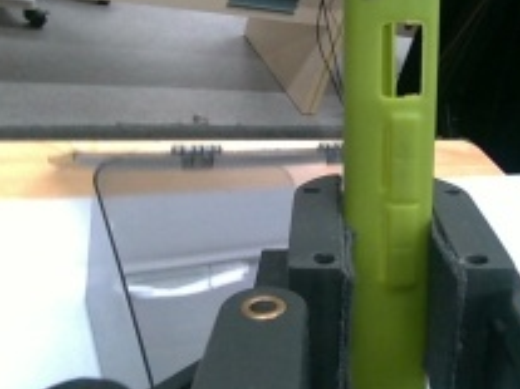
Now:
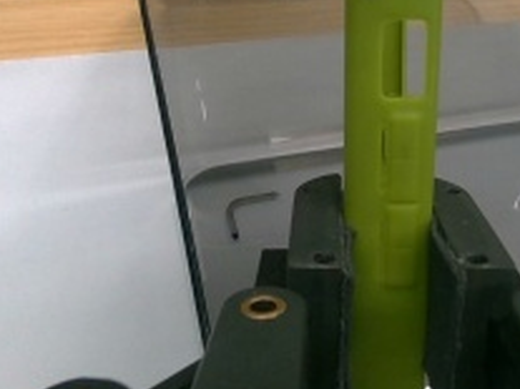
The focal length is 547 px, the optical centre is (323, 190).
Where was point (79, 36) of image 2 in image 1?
[5, 187]
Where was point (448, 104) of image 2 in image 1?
[265, 237]
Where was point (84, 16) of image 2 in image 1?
[8, 173]
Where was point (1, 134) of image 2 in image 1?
out of view
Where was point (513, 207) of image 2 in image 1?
hidden
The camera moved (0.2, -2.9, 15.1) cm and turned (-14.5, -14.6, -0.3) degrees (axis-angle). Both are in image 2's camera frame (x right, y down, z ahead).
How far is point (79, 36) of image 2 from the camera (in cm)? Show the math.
Same point in image 1: (5, 187)
Lens distortion: small
Corrected for the turn = (5, 187) rotated by (14.5, 14.6, 0.3) degrees = (164, 51)
Parallax in x = 164 − 79 = 85 px
Pixels from centre = 164 − 323 = -159 px
Depth = (focal length × move right − pixels from centre × move ahead) / parallax = (547 × 0.2 − (-159) × 15.1) / 85 = (109.4 − (-2400.9)) / 85 = 2510.3 / 85 = 29.5 cm
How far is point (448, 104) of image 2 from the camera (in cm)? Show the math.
Same point in image 1: (265, 237)
Lens distortion: small
Corrected for the turn = (265, 237) rotated by (14.5, 14.6, 0.3) degrees = (406, 97)
Parallax in x = 406 − 448 = -42 px
Pixels from centre = 406 − 323 = 83 px
Depth = (focal length × move right − pixels from centre × move ahead) / parallax = (547 × 0.2 − 83 × 15.1) / (-42) = (109.4 − 1253.3) / (-42) = -1143.9 / (-42) = 27.2 cm
